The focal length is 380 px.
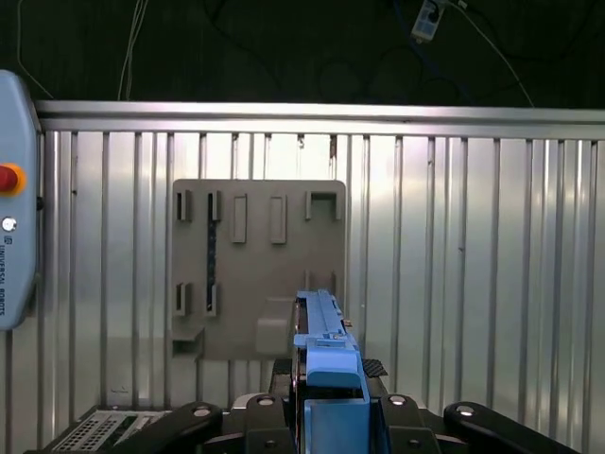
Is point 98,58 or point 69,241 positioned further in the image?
point 98,58

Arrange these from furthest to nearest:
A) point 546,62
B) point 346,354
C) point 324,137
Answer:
point 546,62 → point 324,137 → point 346,354

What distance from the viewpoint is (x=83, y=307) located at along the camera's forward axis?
0.461 metres

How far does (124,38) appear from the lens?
4.244 feet

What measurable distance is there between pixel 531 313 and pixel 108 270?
52.5 cm

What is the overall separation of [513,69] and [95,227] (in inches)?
54.93

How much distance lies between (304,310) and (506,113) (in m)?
0.389

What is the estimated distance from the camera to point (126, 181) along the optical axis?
0.460 m

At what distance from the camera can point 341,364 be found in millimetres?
132

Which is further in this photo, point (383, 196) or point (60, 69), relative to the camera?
point (60, 69)

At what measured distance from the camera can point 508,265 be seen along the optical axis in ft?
1.501

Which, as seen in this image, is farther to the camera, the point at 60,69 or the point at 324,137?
the point at 60,69

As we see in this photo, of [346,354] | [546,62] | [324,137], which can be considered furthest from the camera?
[546,62]

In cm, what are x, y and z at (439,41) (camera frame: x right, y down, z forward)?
(47.4, -65.7, 127.4)

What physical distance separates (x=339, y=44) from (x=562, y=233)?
1.060 m

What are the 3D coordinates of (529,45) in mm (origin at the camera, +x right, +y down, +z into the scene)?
(788, -643, 1275)

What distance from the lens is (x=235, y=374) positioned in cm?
45.9

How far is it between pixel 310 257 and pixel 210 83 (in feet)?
3.456

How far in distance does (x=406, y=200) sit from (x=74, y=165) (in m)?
0.414

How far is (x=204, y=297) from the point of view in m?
0.427

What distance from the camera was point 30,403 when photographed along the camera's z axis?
1.520 feet

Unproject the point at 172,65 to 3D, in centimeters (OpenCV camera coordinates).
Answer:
(-44.5, -57.8, 129.0)

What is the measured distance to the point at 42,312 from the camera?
462mm
